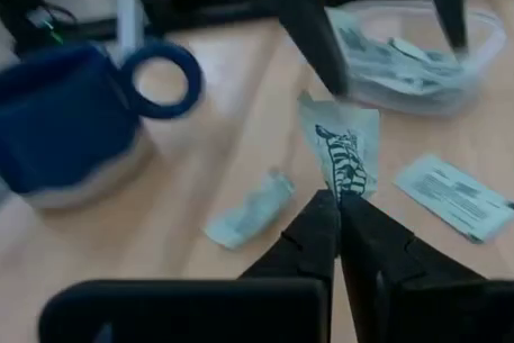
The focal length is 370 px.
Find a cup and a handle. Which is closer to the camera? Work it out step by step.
Cup: pixel (45, 118), depth ≈ 22.2 cm
Handle: pixel (158, 50), depth ≈ 27.2 cm
Compare the depths: 22.2 < 27.2
Closer to the camera: cup
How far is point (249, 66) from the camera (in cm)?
39.1
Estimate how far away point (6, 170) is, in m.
0.236
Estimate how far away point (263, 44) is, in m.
0.430
